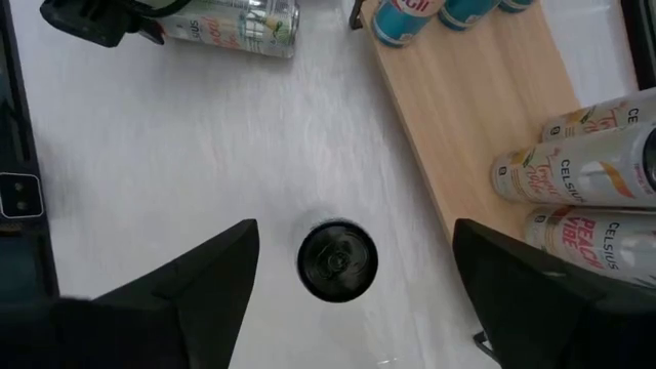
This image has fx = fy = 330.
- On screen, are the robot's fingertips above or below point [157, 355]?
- In the image, the robot's fingertips are above point [157, 355].
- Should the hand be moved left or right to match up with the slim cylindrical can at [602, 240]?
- Right, that's it.
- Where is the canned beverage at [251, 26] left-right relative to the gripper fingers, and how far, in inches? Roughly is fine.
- From here, 3 in left.
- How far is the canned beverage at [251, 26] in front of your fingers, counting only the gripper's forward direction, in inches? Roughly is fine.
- 11 in from the fingertips.
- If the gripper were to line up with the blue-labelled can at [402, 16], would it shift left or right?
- I'm going with right.
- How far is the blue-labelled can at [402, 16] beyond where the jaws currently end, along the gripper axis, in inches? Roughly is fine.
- 9 in more.
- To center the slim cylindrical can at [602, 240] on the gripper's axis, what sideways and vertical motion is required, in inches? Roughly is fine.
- You'd move 9 in right and 3 in down.
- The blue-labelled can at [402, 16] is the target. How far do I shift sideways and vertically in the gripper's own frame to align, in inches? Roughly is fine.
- Move 2 in right and 4 in up.
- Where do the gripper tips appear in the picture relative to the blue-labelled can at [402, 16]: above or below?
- In the picture, the gripper tips are below the blue-labelled can at [402, 16].
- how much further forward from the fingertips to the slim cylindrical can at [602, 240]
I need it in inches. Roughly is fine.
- 6 in from the fingertips.
